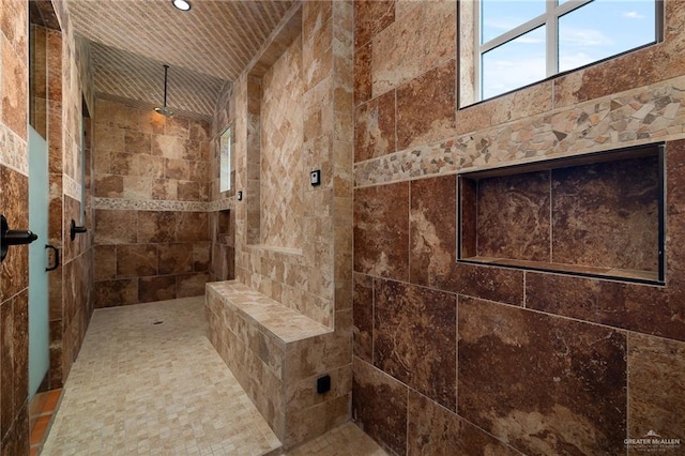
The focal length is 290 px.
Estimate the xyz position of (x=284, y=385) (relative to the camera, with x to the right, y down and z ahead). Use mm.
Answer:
(-335, 906, 1673)

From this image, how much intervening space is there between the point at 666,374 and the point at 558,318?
275mm

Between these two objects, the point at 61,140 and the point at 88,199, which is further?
the point at 88,199

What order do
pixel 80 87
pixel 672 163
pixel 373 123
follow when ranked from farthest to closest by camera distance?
pixel 80 87 → pixel 373 123 → pixel 672 163

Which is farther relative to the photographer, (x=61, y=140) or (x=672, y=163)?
(x=61, y=140)

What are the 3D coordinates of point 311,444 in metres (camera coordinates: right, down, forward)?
(-0.18, 1.27, 1.71)

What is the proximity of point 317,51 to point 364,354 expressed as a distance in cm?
209

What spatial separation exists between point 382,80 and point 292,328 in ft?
5.40

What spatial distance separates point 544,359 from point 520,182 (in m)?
0.70

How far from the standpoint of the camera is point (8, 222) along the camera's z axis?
967mm

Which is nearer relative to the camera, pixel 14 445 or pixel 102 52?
pixel 14 445

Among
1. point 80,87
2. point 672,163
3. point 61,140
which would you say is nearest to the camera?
point 672,163

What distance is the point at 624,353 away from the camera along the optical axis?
0.90 metres

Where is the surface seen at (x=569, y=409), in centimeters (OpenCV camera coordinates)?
(79, 63, 101)

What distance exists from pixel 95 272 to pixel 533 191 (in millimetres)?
5408

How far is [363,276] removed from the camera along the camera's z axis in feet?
6.15

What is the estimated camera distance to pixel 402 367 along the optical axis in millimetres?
1601

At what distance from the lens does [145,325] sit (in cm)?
356

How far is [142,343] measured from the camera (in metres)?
3.04

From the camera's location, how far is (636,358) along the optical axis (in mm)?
883

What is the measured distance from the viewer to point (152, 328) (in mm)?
3496

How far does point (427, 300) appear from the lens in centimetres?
147

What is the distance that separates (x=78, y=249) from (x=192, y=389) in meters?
1.87
